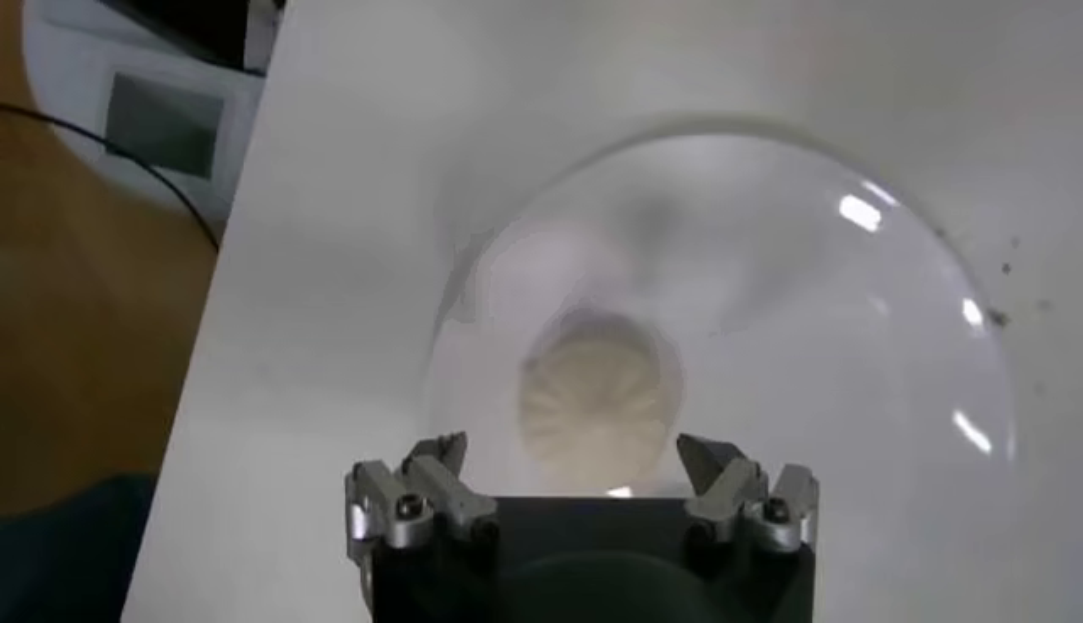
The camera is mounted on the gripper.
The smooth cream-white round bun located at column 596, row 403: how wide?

about 8.5 cm

